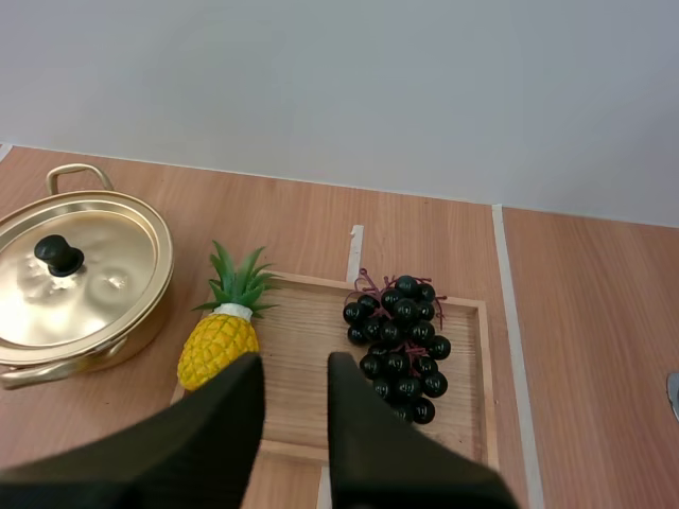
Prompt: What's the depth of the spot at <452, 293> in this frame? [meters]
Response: 0.425

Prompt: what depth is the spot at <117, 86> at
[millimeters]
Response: 423

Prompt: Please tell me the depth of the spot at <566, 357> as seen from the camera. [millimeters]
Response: 390

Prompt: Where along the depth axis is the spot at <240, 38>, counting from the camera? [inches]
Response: 14.4

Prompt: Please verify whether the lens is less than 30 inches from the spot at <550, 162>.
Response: Yes.

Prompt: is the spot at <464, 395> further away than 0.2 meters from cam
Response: Yes.

